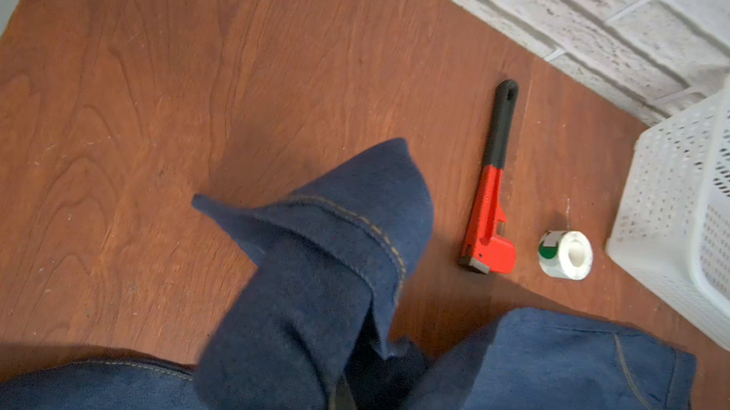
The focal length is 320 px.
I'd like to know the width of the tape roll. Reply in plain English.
I'd put it at 6.5 cm.

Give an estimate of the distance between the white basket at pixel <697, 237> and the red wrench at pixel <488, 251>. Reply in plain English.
About 20.6 cm.

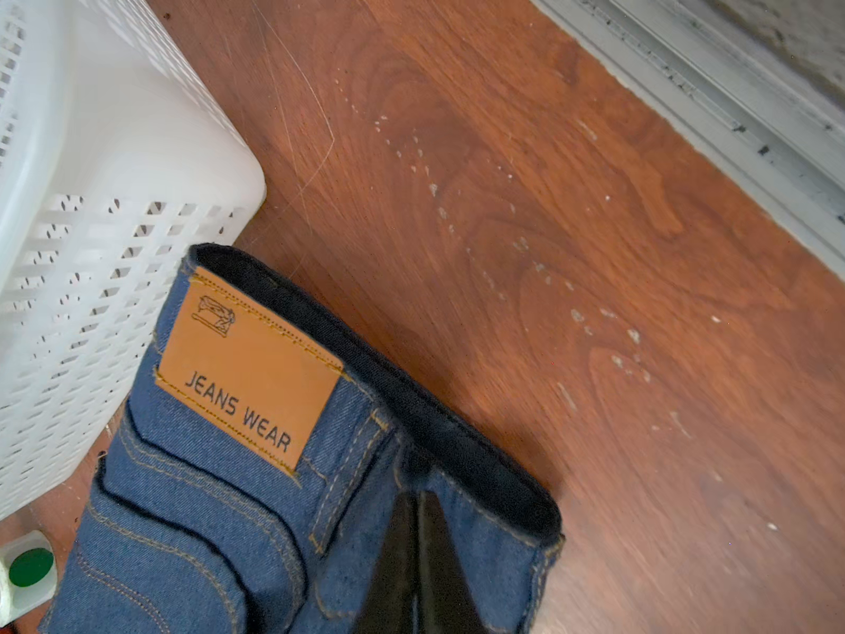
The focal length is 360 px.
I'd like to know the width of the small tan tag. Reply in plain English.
I'd put it at 6.3 cm.

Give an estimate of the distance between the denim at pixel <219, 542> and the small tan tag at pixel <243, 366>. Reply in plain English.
About 7.7 cm.

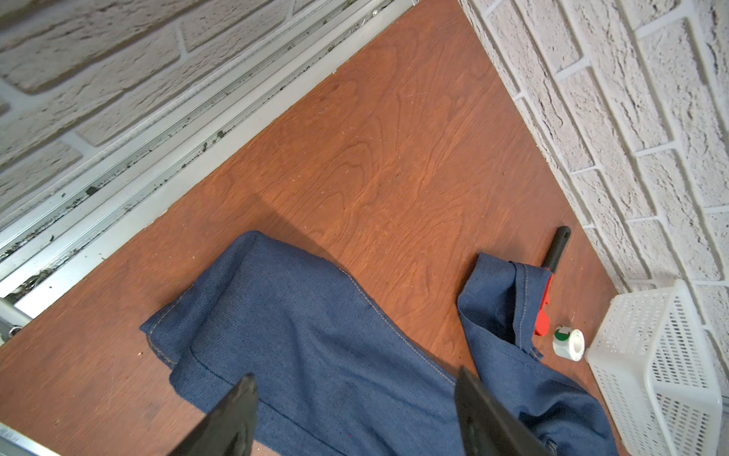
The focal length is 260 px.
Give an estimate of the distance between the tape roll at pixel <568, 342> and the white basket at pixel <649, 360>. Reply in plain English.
About 11.7 cm.

